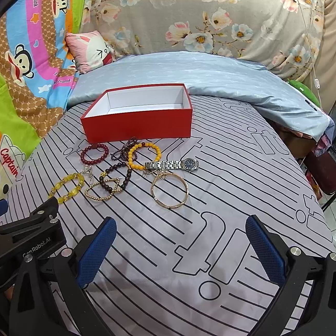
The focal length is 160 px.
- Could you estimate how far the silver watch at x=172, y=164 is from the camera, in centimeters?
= 27.7
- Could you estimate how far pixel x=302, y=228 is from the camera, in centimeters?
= 17.3
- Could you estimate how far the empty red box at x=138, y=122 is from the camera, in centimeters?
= 29.8
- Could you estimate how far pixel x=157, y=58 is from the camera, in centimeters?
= 92.0
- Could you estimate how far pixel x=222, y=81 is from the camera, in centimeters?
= 55.9
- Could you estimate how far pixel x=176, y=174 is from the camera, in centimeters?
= 26.2
